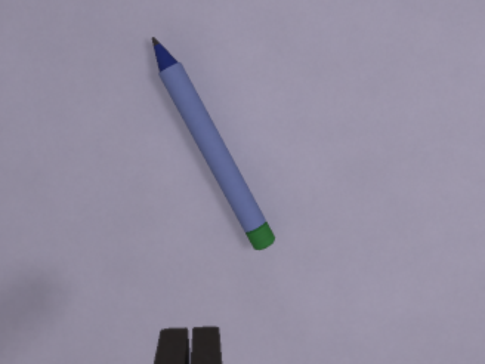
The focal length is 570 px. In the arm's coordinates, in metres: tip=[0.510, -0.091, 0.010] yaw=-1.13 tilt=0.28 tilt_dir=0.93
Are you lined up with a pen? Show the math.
Pen: at (213, 148)
Where the gripper would land: (235, 219)
Error right in the picture ≈ -0.006 m
Error up in the picture ≈ 0.028 m
Picture right, in the arm's axes = (cos(yaw), sin(yaw)) = (cos(-1.13), sin(-1.13)) = (0.427, -0.904)
Picture up, in the arm's axes = (-sin(yaw), cos(yaw)) = (0.904, 0.427)
Move = error right × picture right + error up × picture up = -0.006 × (0.427, -0.904) + 0.028 × (0.904, 0.427) = (0.023, 0.017) m
Target = tip + move = (0.510, -0.091) + (0.023, 0.017) = (0.533, -0.074) m
Length of the move = √(0.023² + 0.017²) = 0.029 m
Lined up (within 0.02 m)? 0.029 ≥ 0.02, so no
